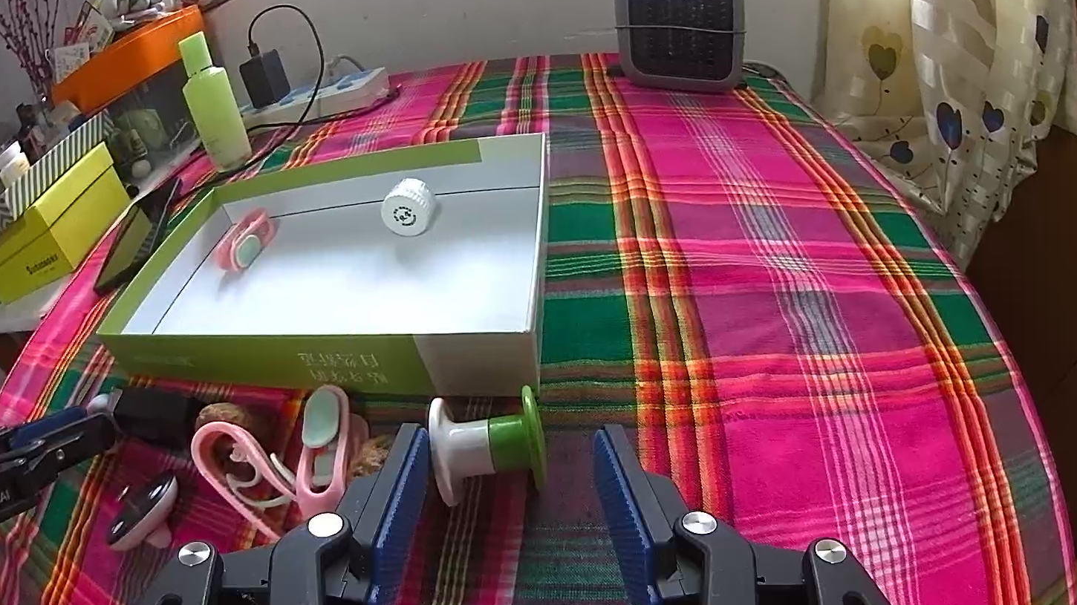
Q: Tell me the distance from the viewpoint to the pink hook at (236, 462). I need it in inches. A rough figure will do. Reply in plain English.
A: In camera coordinates, the pink hook at (236, 462) has a depth of 5 in.
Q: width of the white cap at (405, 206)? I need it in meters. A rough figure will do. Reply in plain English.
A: A grasp on the white cap at (405, 206) requires a jaw opening of about 0.03 m.
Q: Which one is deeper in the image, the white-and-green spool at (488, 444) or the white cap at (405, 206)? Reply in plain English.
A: For the white cap at (405, 206) versus the white-and-green spool at (488, 444), the deeper object is the white cap.
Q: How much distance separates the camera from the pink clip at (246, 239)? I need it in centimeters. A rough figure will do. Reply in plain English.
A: From the lens, the pink clip at (246, 239) is about 25 cm away.
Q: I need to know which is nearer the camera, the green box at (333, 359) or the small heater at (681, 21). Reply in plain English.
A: When the green box at (333, 359) and the small heater at (681, 21) are compared by distance to the camera, the closer is the green box.
